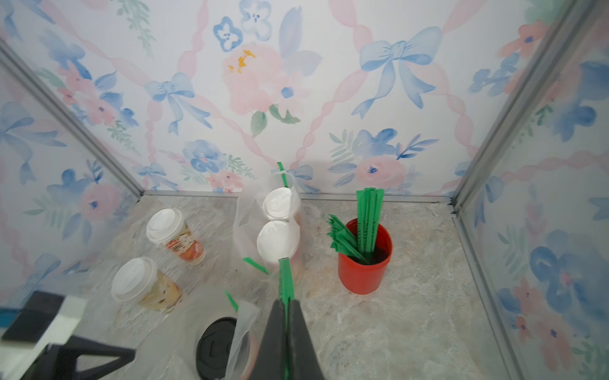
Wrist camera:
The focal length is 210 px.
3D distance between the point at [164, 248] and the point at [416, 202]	82cm
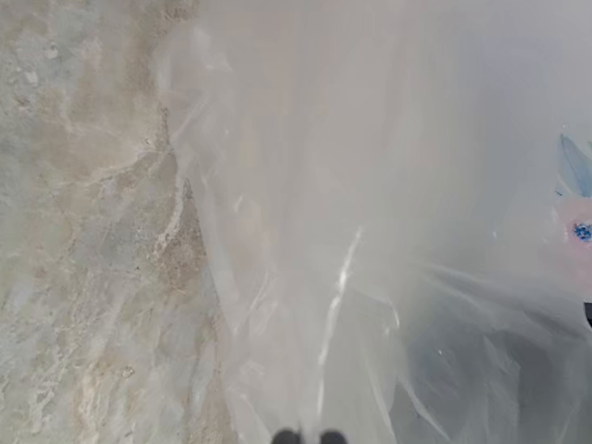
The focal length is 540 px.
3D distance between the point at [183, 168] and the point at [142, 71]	6cm
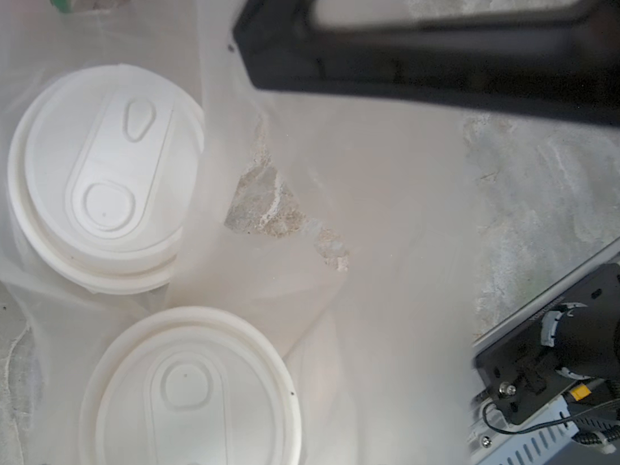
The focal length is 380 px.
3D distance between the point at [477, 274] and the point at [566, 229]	12cm
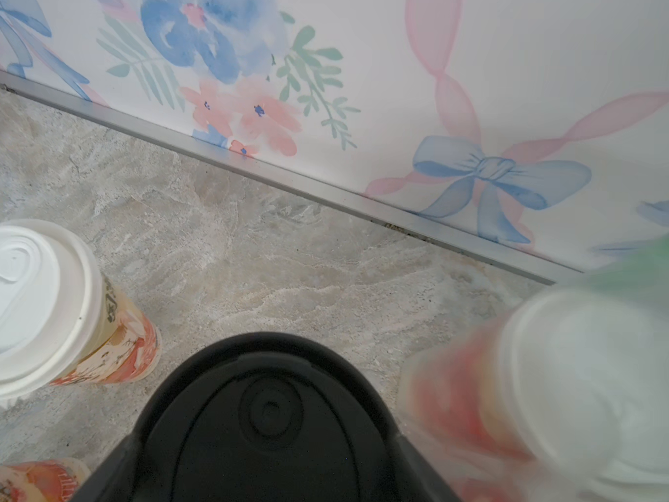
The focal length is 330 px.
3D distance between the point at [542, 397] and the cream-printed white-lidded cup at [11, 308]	25cm
